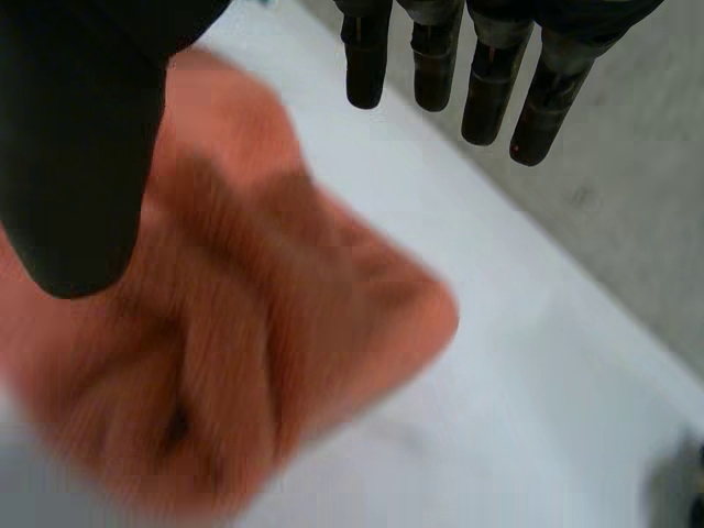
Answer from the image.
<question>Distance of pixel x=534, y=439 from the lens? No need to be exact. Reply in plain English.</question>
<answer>From the viewpoint of this photo, pixel x=534, y=439 is 0.26 m away.</answer>
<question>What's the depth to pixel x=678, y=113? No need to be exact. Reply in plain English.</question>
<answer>As far as I can tell, pixel x=678, y=113 is 0.51 m from the camera.</answer>
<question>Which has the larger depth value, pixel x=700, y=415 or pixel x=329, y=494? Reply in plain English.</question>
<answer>Measured from the camera, the farther of pixel x=700, y=415 and pixel x=329, y=494 is pixel x=700, y=415.</answer>
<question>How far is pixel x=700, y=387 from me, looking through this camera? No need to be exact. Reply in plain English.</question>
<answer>The distance from the camera to pixel x=700, y=387 is 0.54 m.</answer>
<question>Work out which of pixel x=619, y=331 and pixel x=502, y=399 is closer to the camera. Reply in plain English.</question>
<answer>In this photo, of pixel x=619, y=331 and pixel x=502, y=399, the one closer to the camera is pixel x=502, y=399.</answer>
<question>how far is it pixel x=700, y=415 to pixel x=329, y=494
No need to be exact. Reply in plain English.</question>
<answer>The Euclidean distance from pixel x=700, y=415 to pixel x=329, y=494 measures 0.49 m.</answer>
